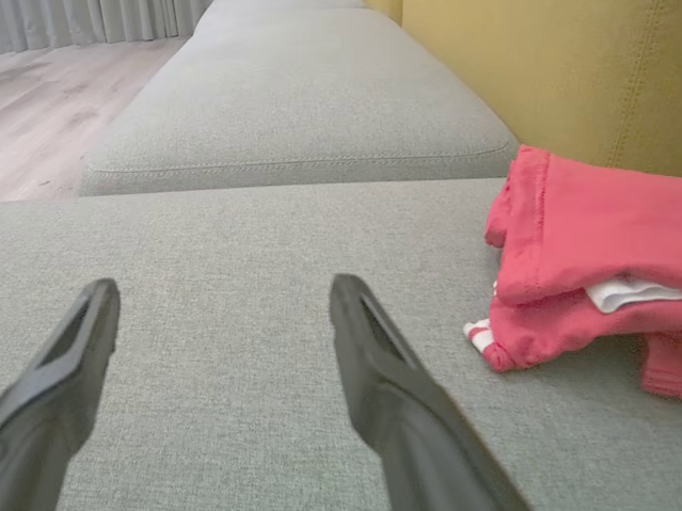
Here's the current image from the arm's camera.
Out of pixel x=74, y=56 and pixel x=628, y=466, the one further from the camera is pixel x=74, y=56.
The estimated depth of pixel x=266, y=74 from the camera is 801 mm.
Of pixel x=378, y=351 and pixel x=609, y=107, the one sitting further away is pixel x=609, y=107.
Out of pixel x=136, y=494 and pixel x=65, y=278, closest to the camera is pixel x=136, y=494.
